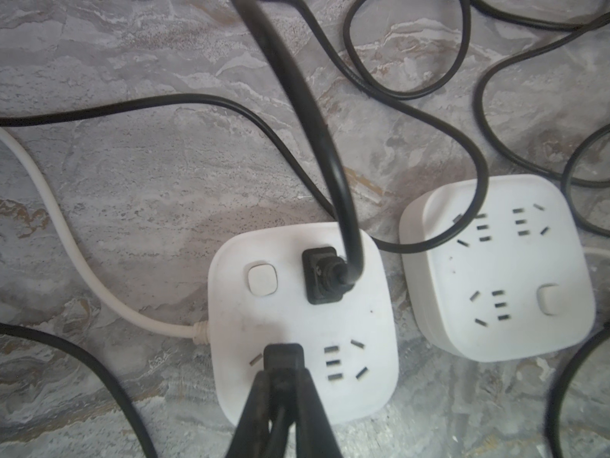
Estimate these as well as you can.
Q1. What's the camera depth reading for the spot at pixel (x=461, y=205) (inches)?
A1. It's roughly 6.2 inches from the lens.

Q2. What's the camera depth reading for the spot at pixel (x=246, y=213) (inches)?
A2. It's roughly 6.6 inches from the lens.

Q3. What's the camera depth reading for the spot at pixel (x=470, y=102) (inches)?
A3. It's roughly 8.2 inches from the lens.

